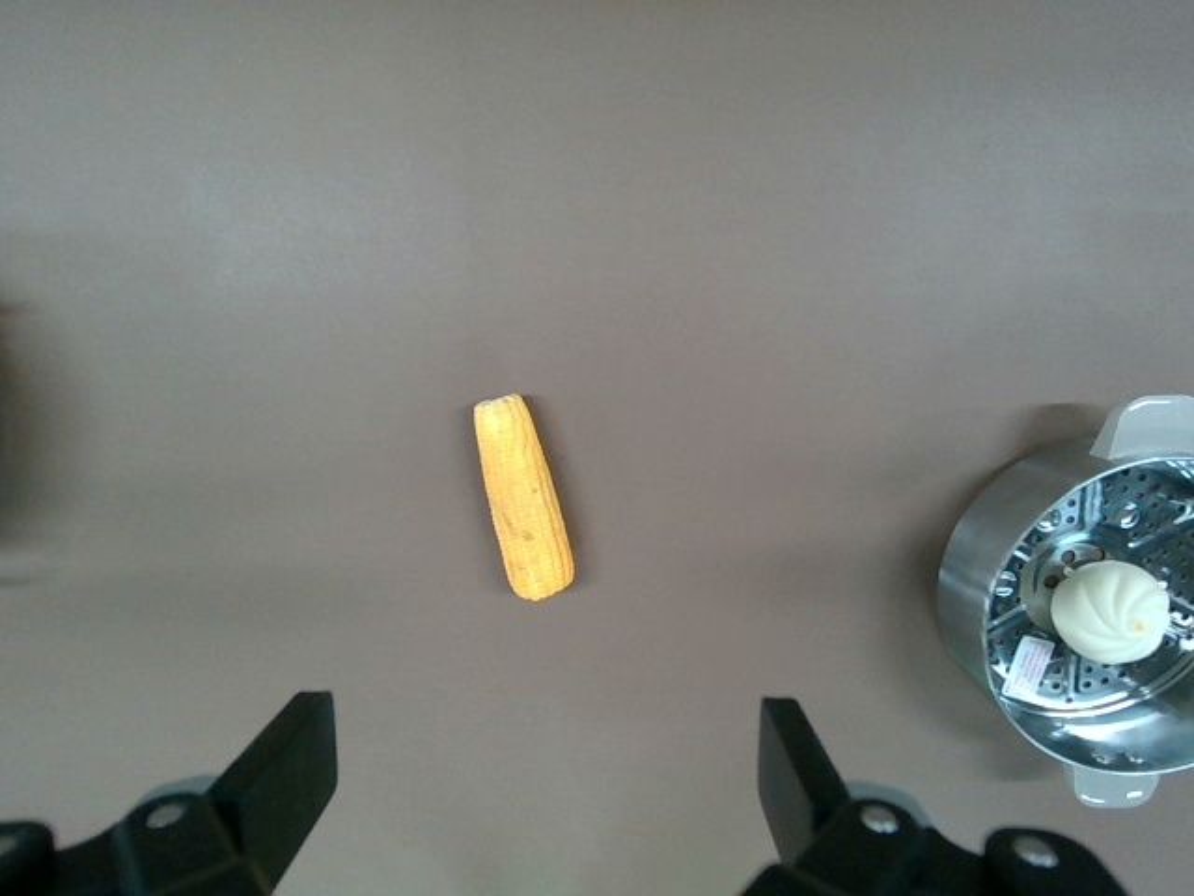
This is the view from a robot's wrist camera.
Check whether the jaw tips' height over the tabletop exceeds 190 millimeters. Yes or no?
Yes
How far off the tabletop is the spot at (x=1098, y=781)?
73 millimeters
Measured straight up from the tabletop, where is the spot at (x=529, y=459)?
42 millimeters
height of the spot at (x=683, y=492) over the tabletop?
0 millimeters
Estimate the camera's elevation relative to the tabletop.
550 millimeters
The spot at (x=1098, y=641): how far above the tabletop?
49 millimeters
